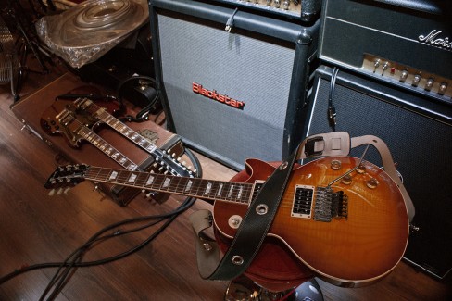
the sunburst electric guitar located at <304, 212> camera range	112 cm
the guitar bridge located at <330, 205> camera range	111 cm
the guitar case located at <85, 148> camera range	173 cm
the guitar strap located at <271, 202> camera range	108 cm
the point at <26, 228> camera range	170 cm
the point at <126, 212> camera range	171 cm
